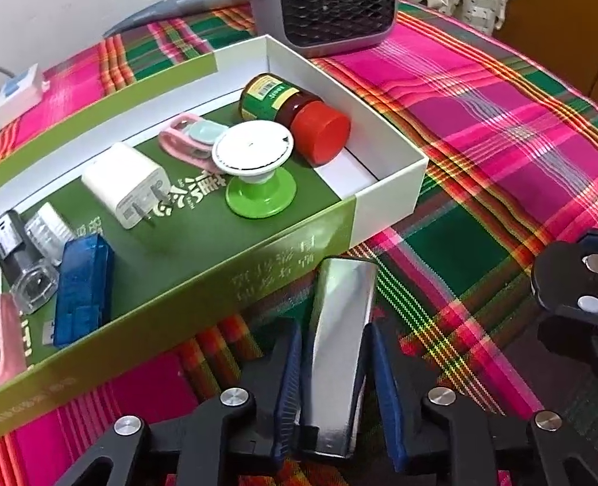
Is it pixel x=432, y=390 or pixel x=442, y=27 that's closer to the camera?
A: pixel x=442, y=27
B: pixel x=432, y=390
B
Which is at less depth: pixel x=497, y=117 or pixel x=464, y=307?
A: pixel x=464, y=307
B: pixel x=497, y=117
A
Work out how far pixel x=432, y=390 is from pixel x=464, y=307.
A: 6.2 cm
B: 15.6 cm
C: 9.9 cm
A
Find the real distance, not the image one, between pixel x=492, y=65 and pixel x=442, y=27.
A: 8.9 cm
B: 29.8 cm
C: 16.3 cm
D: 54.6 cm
A
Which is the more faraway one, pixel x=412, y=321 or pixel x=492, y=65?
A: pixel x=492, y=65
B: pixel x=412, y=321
A
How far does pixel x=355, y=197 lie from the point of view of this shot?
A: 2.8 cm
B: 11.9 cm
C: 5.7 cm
B
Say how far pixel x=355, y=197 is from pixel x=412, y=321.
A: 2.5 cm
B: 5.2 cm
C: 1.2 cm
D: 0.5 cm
B
